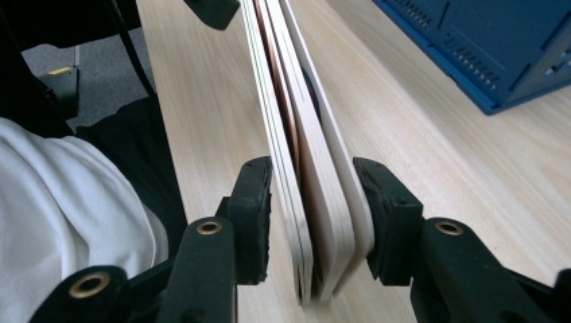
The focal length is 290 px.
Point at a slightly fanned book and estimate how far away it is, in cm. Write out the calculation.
Pixel: (319, 190)
Edges: (271, 153), (341, 139)
Span in the image = √((341 − 271)² + (153 − 139)²) = 71 px
Physical span ≈ 2.2 cm
Distance = focal length × physical span / span in the image = 290 × 2.2 / 71 = 9.0 cm
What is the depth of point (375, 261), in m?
0.081
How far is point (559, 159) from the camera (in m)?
0.202
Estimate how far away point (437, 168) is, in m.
0.209
